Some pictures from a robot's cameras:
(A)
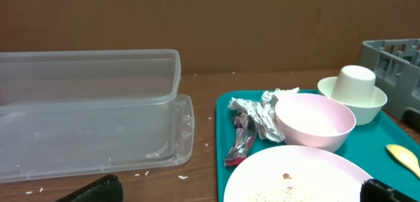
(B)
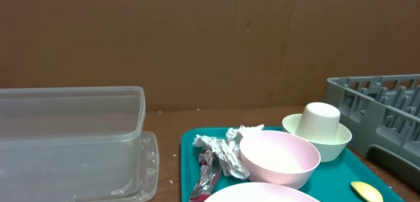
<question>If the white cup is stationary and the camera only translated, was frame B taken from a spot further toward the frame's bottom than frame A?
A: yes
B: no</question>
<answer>B</answer>
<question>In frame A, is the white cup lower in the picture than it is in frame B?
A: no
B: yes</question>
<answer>A</answer>
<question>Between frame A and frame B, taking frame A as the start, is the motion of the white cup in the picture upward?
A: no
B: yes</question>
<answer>A</answer>
